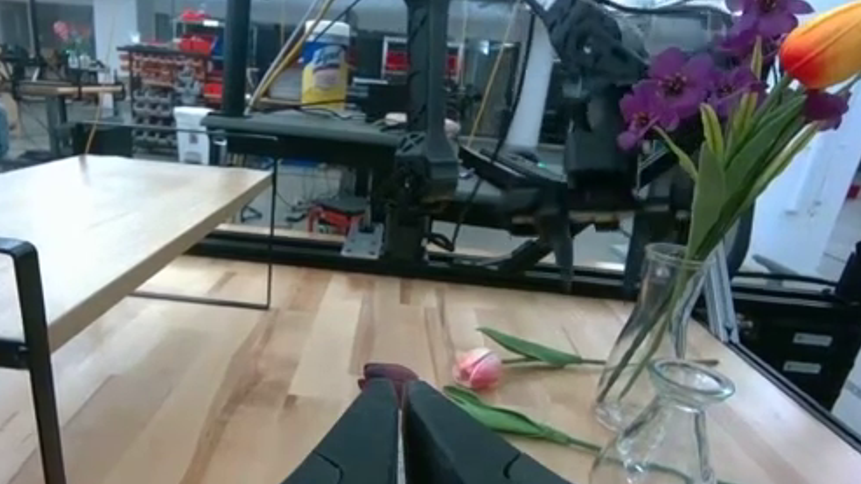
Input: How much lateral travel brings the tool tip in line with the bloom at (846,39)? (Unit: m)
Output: Close to 0.223 m right.
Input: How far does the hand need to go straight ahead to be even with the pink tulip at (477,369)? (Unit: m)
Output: 0.334 m.
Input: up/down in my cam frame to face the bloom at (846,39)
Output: Should be up.
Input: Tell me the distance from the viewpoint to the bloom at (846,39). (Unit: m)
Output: Around 0.264 m.
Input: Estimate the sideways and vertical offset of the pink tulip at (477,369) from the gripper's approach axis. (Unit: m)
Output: The gripper should go 0.097 m right and 0.158 m down.
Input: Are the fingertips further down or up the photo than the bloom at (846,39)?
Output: In the photo, the fingertips appear further down.
